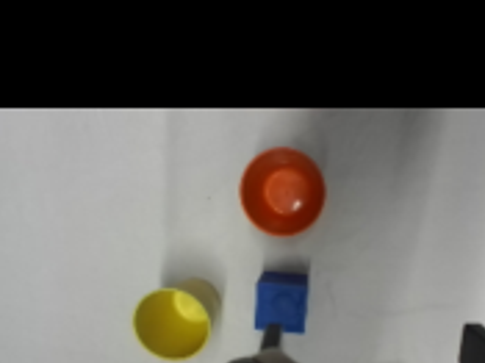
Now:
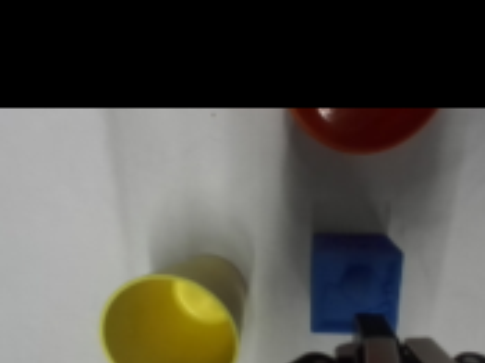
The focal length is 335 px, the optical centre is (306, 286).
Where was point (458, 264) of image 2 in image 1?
[351, 296]
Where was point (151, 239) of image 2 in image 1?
[162, 266]
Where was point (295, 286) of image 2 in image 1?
[250, 302]
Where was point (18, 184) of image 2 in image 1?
[84, 226]
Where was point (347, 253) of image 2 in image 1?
[277, 284]
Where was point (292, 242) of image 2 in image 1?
[250, 274]
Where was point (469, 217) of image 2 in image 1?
[357, 268]
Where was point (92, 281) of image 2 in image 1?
[122, 289]
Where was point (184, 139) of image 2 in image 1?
[189, 210]
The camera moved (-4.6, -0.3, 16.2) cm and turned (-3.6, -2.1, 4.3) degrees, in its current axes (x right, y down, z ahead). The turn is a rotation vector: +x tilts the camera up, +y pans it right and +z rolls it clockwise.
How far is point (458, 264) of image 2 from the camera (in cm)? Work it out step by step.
Same point in image 1: (351, 296)
Lens distortion: small
Without the rotation = (351, 296) rotated by (3.6, 2.1, -4.3) degrees = (363, 271)
Disparity in x = 363 - 458 = -95 px
Pixels from centre = 363 - 306 = 57 px
Depth = (focal length × move right - pixels from centre × move ahead) / disparity = (335 × (-4.6) - 57 × 16.2) / (-95) = (-1541 - 923.4) / (-95) = -2464.4 / (-95) = 25.9 cm
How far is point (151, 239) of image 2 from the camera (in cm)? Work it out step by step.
Same point in image 1: (162, 266)
Lens distortion: small
Without the rotation = (162, 266) rotated by (3.6, 2.1, -4.3) degrees = (174, 256)
Disparity in x = 174 - 151 = 23 px
Pixels from centre = 174 - 306 = -132 px
Depth = (focal length × move right - pixels from centre × move ahead) / disparity = (335 × (-4.6) - (-132) × 16.2) / 23 = (-1541 - (-2138.4)) / 23 = 597.4 / 23 = 26.0 cm
